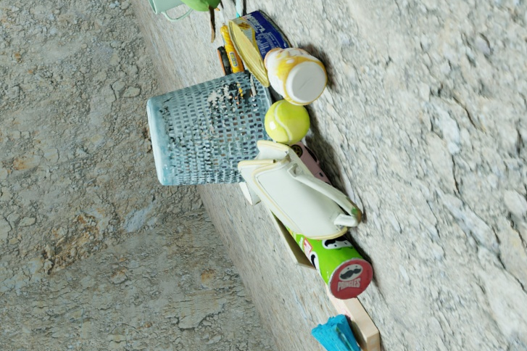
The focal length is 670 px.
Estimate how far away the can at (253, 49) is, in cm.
96.2
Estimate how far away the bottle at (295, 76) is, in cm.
83.8
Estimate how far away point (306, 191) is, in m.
0.92
